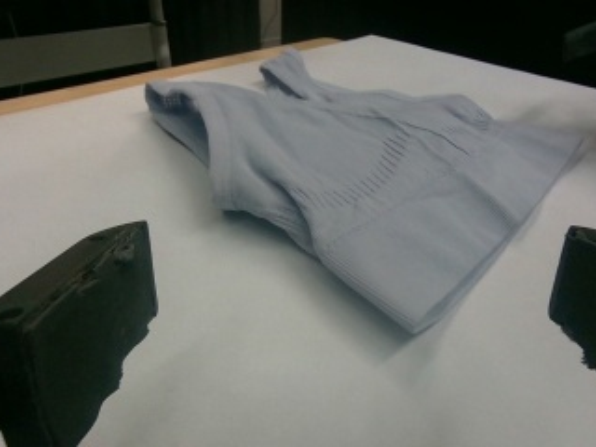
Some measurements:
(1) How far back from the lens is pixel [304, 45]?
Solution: Pixel [304, 45] sits about 70.0 cm away.
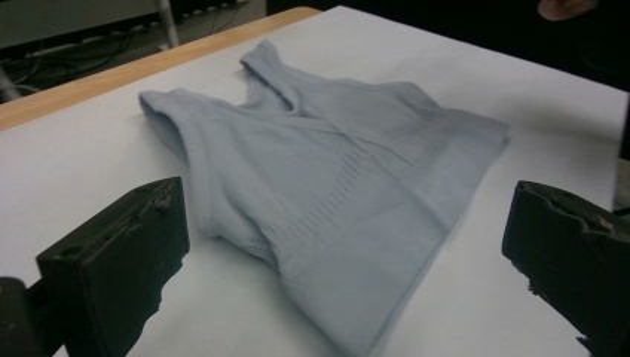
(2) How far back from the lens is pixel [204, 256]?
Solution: Pixel [204, 256] sits about 23.4 cm away.
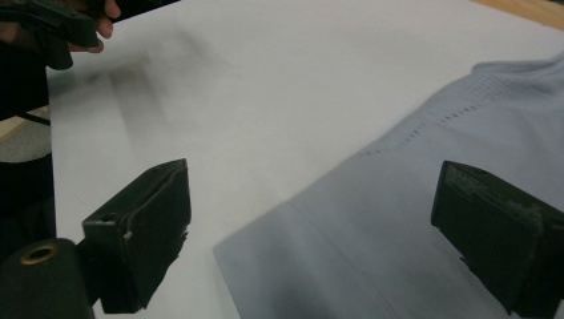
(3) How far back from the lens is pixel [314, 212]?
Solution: Pixel [314, 212] sits about 18.8 cm away.
